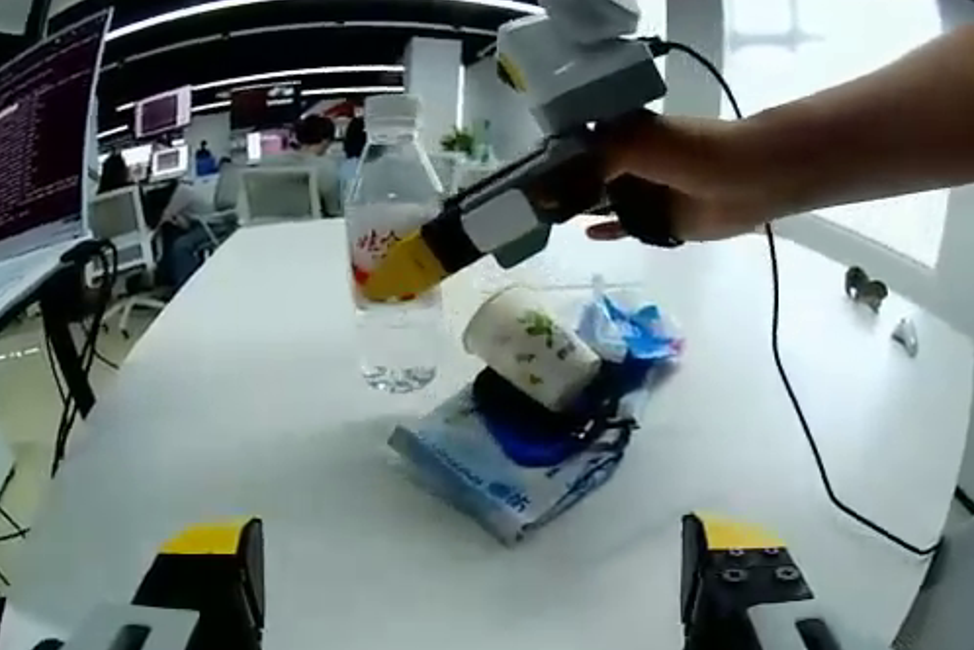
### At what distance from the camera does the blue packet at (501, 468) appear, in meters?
0.254 meters, roughly.

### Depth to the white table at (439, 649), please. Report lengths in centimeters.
It's 15.3 centimeters away.

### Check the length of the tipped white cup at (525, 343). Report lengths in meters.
close to 0.092 meters

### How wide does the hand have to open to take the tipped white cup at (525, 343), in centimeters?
5.4 centimeters or so.

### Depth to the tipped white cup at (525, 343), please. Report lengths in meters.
Estimated at 0.277 meters.

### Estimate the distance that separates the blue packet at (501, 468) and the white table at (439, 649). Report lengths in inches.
approx 4.9 inches

